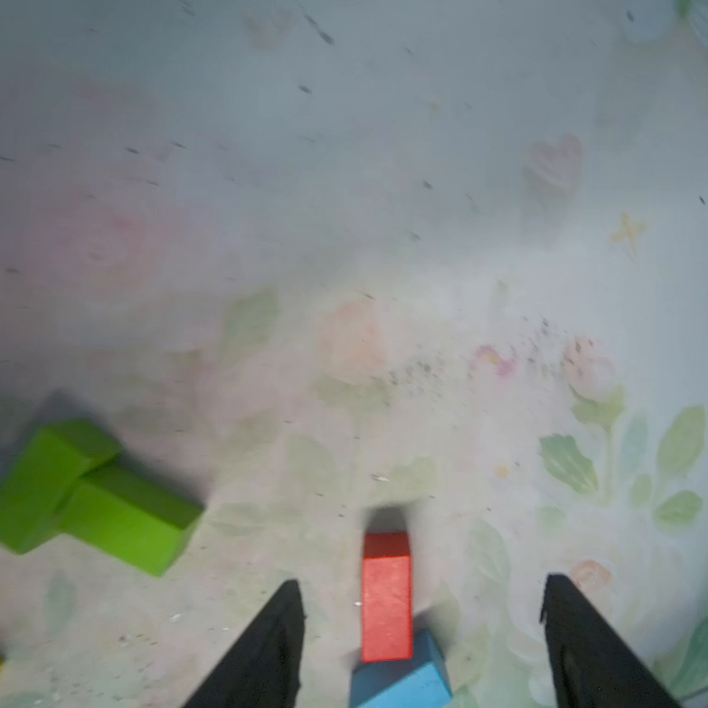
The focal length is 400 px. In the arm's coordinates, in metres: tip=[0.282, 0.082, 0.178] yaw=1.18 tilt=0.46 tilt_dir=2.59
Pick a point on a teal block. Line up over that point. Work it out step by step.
Teal block: pixel (412, 682)
Going straight down, the gripper lands at: (394, 441)
Gap right in the picture ≈ 0.010 m
Gap up in the picture ≈ -0.130 m
Picture right, in the arm's axes = (cos(yaw), sin(yaw)) = (cos(1.18), sin(1.18)) = (0.381, 0.925)
Picture up, in the arm's axes = (-sin(yaw), cos(yaw)) = (-0.925, 0.381)
Move = gap right × picture right + gap up × picture up = 0.010 × (0.381, 0.925) + (-0.130) × (-0.925, 0.381) = (0.124, -0.040) m
New position = tip + move = (0.282, 0.082) + (0.124, -0.040) = (0.406, 0.042) m
Distance to move = √(0.124² + (-0.040)²) = 0.130 m
Lined up before moving (within 0.02 m)? 0.130 ≥ 0.02, so no
